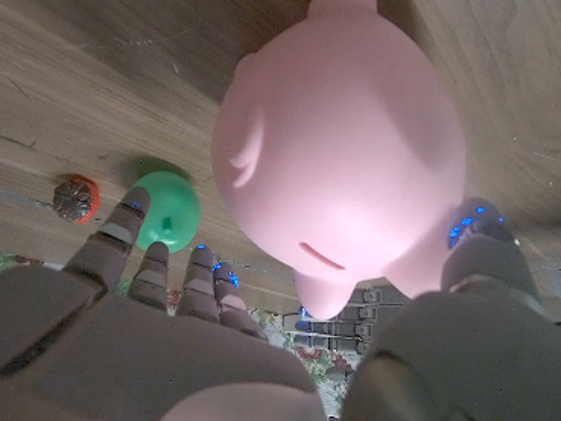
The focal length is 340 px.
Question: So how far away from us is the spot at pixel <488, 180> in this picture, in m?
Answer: 0.315

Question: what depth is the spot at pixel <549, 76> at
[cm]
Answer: 21.6

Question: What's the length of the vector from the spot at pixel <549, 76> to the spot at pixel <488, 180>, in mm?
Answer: 112

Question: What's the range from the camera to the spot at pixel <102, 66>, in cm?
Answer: 20.8

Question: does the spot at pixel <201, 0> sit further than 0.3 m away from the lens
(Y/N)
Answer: N

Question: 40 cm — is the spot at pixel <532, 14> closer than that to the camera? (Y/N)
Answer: Y

